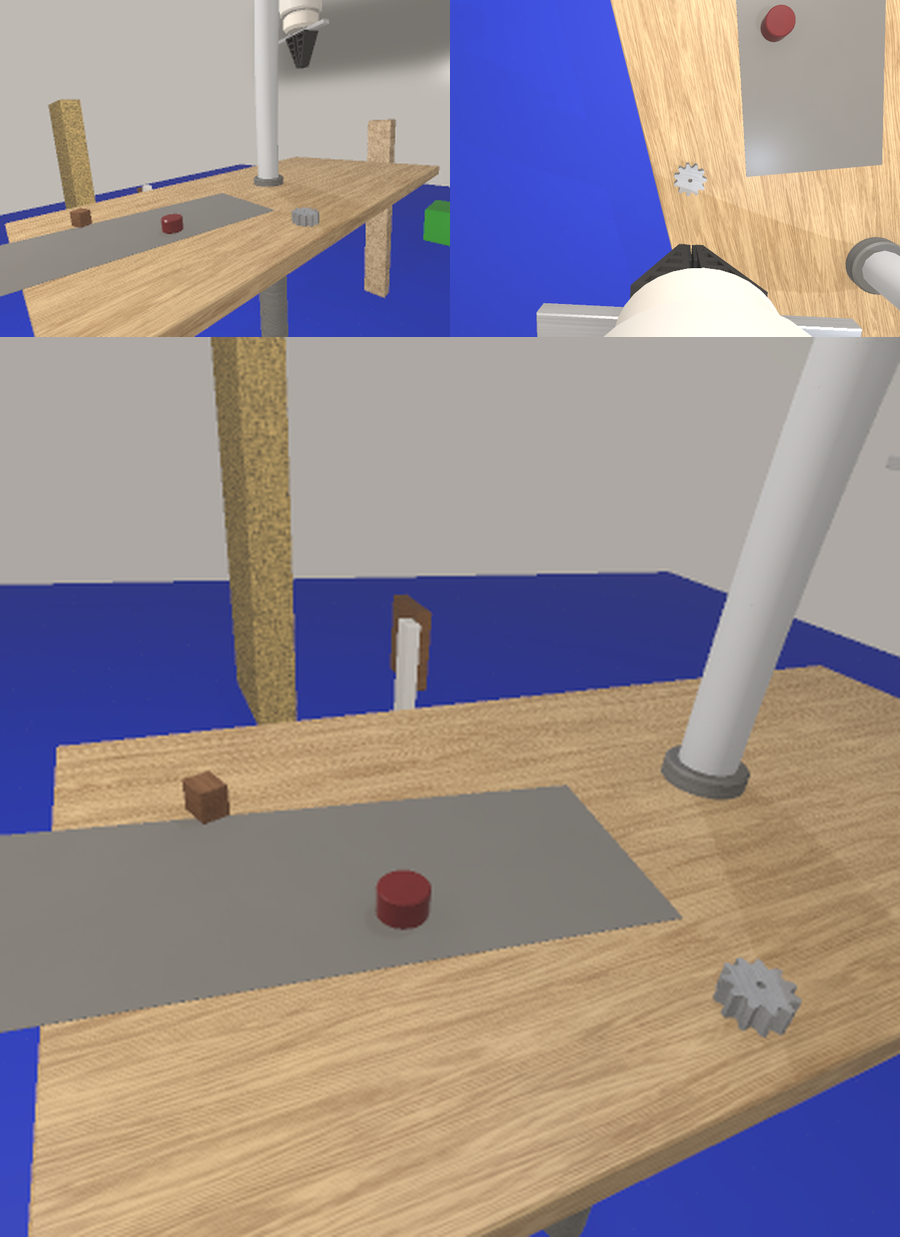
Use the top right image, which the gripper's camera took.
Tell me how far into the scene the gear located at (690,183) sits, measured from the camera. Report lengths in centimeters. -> About 40.2cm
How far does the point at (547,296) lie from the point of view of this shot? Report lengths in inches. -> About 57.7in
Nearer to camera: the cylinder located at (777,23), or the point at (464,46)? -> The cylinder located at (777,23)
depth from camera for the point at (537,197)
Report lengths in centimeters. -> About 138.0cm
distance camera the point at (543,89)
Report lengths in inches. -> About 50.9in
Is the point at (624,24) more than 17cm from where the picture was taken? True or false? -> True
